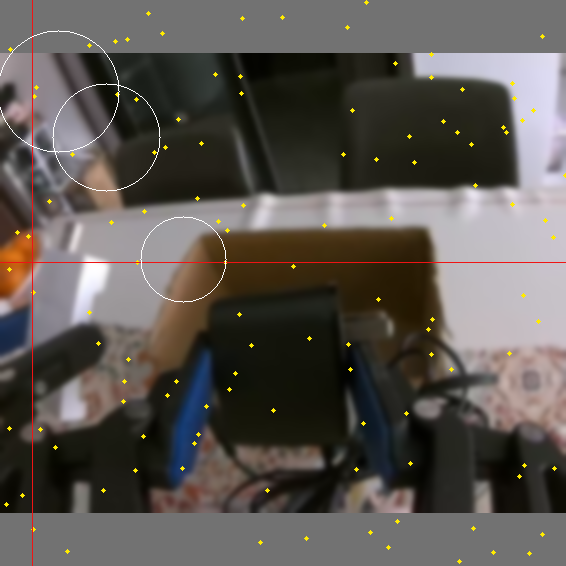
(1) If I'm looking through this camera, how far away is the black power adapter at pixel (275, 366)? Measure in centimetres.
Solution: 10.8 centimeters
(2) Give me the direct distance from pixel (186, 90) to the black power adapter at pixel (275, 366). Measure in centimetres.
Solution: 172.1 centimeters
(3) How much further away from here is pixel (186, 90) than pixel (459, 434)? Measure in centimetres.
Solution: 142.5 centimeters
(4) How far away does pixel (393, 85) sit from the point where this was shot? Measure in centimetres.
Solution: 63.0 centimeters
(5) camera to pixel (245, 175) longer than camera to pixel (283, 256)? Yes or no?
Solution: Yes
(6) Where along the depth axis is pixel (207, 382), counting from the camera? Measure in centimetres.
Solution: 10.5 centimeters
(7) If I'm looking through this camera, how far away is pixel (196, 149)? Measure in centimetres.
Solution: 69.7 centimeters
